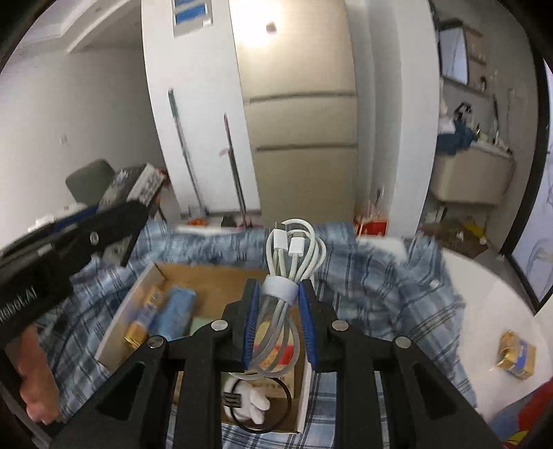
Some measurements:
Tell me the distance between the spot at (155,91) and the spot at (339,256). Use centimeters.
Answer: roughly 181.1 cm
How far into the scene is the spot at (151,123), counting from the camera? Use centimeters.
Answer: roughly 266.4 cm
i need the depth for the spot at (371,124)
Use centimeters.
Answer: roughly 124.6 cm
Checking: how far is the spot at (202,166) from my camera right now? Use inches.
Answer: roughly 63.1 in
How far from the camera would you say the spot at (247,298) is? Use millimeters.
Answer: roughly 97 mm
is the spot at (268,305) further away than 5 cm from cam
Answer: yes
